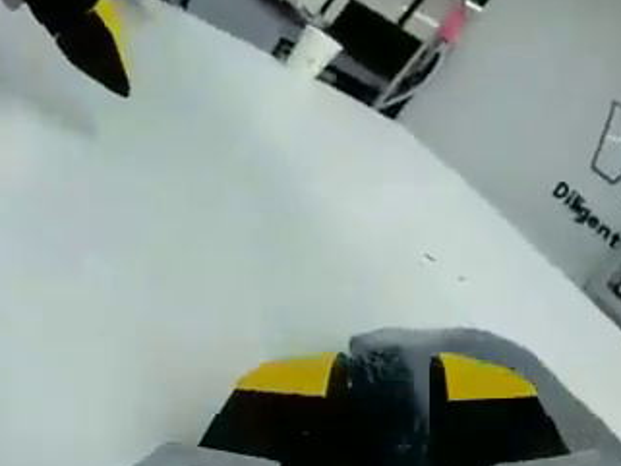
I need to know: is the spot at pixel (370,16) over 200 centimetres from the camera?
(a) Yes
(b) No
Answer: a
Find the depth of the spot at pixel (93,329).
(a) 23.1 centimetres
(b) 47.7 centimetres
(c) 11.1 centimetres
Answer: c
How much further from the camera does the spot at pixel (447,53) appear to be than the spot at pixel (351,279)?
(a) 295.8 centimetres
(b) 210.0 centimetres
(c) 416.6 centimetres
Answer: b
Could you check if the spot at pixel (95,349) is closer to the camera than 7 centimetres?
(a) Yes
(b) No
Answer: b
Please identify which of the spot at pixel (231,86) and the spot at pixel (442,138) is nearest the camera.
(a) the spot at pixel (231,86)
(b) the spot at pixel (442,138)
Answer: a
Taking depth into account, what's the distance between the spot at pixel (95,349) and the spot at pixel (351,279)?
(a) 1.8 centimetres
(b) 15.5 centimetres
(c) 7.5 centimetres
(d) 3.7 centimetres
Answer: b
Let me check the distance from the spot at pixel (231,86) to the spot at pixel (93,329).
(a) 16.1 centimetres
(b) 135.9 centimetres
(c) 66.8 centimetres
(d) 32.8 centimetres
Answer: d
